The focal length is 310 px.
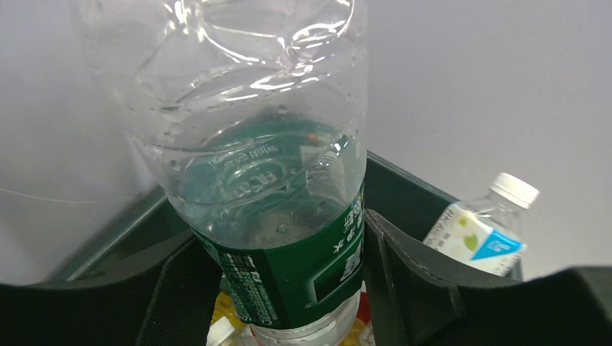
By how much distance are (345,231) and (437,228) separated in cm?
18.6

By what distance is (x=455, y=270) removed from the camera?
7.6cm

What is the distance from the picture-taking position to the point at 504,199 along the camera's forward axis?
237 mm

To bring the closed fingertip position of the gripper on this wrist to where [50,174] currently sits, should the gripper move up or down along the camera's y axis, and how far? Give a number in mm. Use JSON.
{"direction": "up", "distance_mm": 20}

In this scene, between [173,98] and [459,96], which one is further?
[459,96]

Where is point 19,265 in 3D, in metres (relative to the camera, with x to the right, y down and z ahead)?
(-0.137, 0.042, 0.147)

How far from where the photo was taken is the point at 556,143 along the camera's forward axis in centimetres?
38.2

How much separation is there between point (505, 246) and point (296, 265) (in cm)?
19.9

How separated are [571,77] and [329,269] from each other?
38.9 cm

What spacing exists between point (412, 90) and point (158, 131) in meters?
0.327

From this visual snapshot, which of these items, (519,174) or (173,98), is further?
(519,174)

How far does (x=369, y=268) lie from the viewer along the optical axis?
0.415 feet

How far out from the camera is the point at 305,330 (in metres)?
0.122

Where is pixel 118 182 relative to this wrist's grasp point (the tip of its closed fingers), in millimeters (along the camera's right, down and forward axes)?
(-108, -15, 39)

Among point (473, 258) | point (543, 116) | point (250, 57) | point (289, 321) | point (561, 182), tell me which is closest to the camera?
point (289, 321)

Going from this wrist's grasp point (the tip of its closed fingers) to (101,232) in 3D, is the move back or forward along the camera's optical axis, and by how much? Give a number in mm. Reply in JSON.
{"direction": "forward", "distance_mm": 38}

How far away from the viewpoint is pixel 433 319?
2.53 inches

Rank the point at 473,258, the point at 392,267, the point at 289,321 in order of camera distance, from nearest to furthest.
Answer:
the point at 392,267, the point at 289,321, the point at 473,258

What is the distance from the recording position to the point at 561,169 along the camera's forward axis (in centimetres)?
39.8

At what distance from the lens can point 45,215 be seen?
0.149m

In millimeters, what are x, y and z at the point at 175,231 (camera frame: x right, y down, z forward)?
(-98, 40, 229)

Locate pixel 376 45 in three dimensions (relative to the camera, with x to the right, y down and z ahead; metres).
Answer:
(0.085, -0.166, 0.394)

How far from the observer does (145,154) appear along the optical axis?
19.7 cm

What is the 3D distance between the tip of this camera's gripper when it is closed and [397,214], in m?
0.196

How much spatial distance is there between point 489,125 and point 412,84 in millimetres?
112

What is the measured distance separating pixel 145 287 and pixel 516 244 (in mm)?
249
